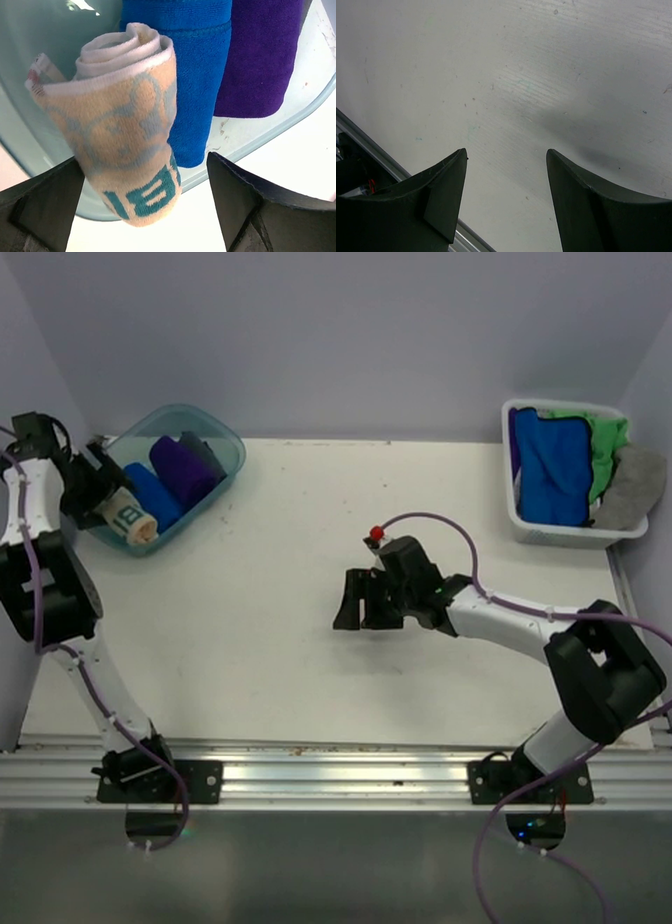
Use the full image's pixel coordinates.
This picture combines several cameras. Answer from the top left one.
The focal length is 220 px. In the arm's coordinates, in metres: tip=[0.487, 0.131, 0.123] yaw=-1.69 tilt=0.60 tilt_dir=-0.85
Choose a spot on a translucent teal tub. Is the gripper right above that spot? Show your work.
Translucent teal tub: pixel (9, 65)
Spot straight below the gripper: (147, 154)
Error right in the image: about -0.079 m
Error up in the image: about 0.050 m
Image right, in the arm's axes = (cos(yaw), sin(yaw)) = (cos(-1.69), sin(-1.69)) = (-0.119, -0.993)
Image up, in the arm's axes = (-sin(yaw), cos(yaw)) = (0.993, -0.119)
Move = error right * image right + error up * image up = -0.079 * (-0.119, -0.993) + 0.050 * (0.993, -0.119) = (0.059, 0.072) m
Target = tip + move = (0.487, 0.131) + (0.059, 0.072) = (0.546, 0.203) m
Distance to move = sqrt(0.059^2 + 0.072^2) = 0.093 m
Lined up (within 0.02 m)? 0.093 >= 0.02, so no
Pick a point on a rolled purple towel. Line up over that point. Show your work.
Rolled purple towel: pixel (256, 43)
Spot straight below the gripper: (147, 154)
Error right in the image: about 0.123 m
Error up in the image: about 0.067 m
Image right, in the arm's axes = (cos(yaw), sin(yaw)) = (cos(-1.69), sin(-1.69)) = (-0.119, -0.993)
Image up, in the arm's axes = (-sin(yaw), cos(yaw)) = (0.993, -0.119)
Move = error right * image right + error up * image up = 0.123 * (-0.119, -0.993) + 0.067 * (0.993, -0.119) = (0.052, -0.130) m
Target = tip + move = (0.487, 0.131) + (0.052, -0.130) = (0.539, 0.001) m
Distance to move = sqrt(0.052^2 + (-0.130)^2) = 0.140 m
Lined up before moving (within 0.02 m)? 0.140 >= 0.02, so no
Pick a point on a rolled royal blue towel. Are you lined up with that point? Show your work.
Rolled royal blue towel: pixel (194, 65)
Spot straight below the gripper: (147, 154)
Error right in the image: about 0.044 m
Error up in the image: about 0.054 m
Image right, in the arm's axes = (cos(yaw), sin(yaw)) = (cos(-1.69), sin(-1.69)) = (-0.119, -0.993)
Image up, in the arm's axes = (-sin(yaw), cos(yaw)) = (0.993, -0.119)
Move = error right * image right + error up * image up = 0.044 * (-0.119, -0.993) + 0.054 * (0.993, -0.119) = (0.048, -0.050) m
Target = tip + move = (0.487, 0.131) + (0.048, -0.050) = (0.535, 0.081) m
Distance to move = sqrt(0.048^2 + (-0.050)^2) = 0.069 m
Lined up (within 0.02 m)? 0.069 >= 0.02, so no
